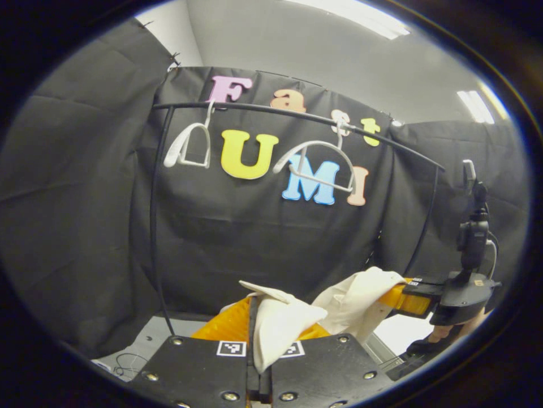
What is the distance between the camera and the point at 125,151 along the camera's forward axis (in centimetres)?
70.7

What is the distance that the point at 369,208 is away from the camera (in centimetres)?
107.1

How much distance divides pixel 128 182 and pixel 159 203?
0.246 m

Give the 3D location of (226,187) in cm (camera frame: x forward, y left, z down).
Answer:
(94.1, 23.9, -9.9)

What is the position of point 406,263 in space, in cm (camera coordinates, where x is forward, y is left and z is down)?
(99.7, -101.7, 49.0)

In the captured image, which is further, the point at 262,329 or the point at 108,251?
the point at 108,251

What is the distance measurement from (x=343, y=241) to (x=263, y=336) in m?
1.186

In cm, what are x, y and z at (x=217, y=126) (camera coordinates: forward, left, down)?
(87.2, 28.6, -48.1)

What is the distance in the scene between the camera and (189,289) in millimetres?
987

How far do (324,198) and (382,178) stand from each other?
1.478 ft

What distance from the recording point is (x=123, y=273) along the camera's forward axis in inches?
28.29

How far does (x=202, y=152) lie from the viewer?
34.52 inches

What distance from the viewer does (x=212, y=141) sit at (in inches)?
34.66

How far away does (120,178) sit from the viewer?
71.1 cm

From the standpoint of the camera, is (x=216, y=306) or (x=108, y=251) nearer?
(x=108, y=251)

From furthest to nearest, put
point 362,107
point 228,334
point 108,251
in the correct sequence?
point 362,107
point 108,251
point 228,334

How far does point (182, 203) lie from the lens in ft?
2.906

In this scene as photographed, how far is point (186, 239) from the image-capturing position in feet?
3.024

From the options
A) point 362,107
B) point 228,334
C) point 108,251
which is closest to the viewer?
point 228,334

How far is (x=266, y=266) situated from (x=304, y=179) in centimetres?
63.4

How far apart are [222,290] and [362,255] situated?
39.14 inches

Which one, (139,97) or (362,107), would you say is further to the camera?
(362,107)

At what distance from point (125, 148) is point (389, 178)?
1.618 m
